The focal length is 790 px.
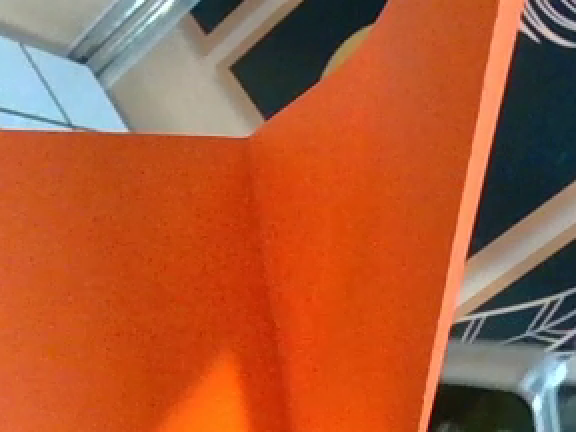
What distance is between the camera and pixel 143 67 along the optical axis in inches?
35.02

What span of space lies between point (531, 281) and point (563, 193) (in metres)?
0.08

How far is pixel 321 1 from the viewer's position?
81.3 centimetres

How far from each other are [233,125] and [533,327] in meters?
0.37

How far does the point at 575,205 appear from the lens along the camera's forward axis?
694mm

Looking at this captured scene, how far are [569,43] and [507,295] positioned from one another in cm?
23.3

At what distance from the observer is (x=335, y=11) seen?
31.74 inches

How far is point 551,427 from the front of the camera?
0.664 feet

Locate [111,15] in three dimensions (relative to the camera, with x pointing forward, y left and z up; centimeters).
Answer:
(86.6, 18.1, 20.6)

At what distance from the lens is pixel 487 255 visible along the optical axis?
2.376ft

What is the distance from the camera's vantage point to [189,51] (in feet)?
2.85

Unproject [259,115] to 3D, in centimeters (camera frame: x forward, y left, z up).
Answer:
(83.1, 2.8, 10.2)

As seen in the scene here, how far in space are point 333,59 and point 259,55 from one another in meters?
0.08

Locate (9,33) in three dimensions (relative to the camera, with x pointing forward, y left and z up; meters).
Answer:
(0.765, 0.252, 0.164)

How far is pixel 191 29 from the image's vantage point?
86.9 centimetres

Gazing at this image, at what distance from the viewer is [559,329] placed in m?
0.69
